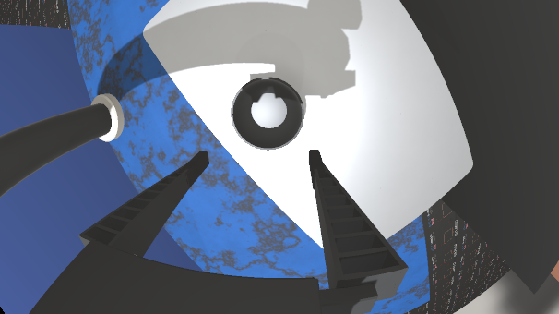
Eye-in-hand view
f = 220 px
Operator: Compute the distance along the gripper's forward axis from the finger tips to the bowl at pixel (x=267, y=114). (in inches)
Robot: Around 6 in.
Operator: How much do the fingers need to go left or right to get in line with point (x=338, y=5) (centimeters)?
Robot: 10 cm to the right.
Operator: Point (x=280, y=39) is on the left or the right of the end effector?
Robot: Right.
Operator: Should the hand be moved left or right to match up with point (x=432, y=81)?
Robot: Right.
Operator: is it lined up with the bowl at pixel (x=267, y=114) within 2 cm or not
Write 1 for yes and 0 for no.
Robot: 1
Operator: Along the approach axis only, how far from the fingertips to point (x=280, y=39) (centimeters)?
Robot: Around 16 cm.
